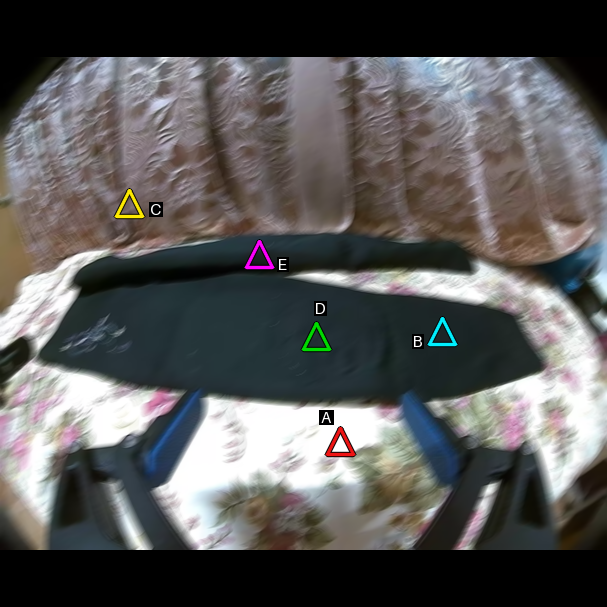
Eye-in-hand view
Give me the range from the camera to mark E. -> The camera is 35.8 cm from mark E.
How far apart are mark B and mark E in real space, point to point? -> Estimated: 29.4 cm.
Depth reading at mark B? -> Depth: 27.2 cm.
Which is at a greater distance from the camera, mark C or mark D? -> The farther one is mark C.
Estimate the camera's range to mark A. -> Depth: 17.5 cm.
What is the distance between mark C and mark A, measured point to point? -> That's roughly 65.7 cm.
